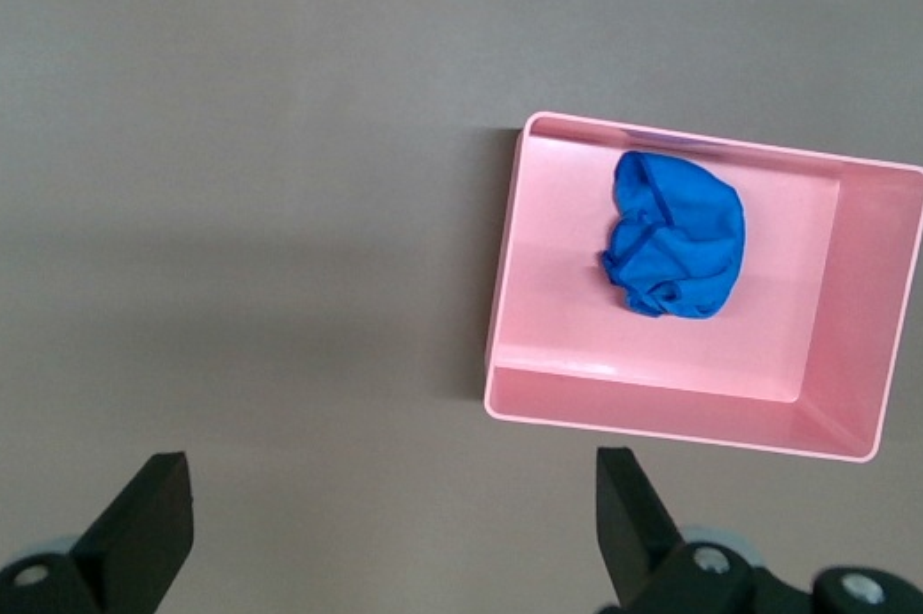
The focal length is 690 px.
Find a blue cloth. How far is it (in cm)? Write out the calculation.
Position in the image: (673, 254)
Edge pixels: (663, 312), (687, 161)
Apparent size = sqrt((687 - 663)^2 + (312 - 161)^2) = 153 px
Actual size ≈ 13.5 cm
Depth = focal length * actual size / apparent size = 690 * 13.5 / 153 = 60.9 cm
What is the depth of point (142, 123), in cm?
61.3
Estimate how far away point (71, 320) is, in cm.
62.9
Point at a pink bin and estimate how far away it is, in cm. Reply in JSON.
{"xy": [787, 373], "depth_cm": 64.7}
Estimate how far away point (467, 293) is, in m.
0.63
